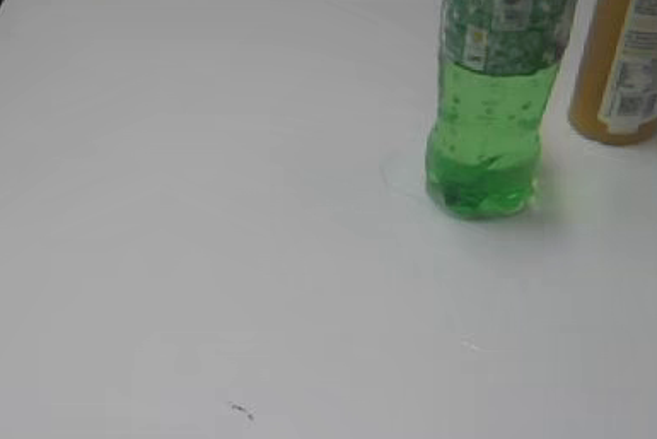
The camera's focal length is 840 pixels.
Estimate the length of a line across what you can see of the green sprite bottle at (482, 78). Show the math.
Actual size ≈ 5.4 cm
Endpoints: (440, 74), (552, 86)
Size in pixels = √((552 - 440)² + (86 - 74)²) = 113 px
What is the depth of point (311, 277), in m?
0.453
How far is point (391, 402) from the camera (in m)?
0.399
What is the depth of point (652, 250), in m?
0.448
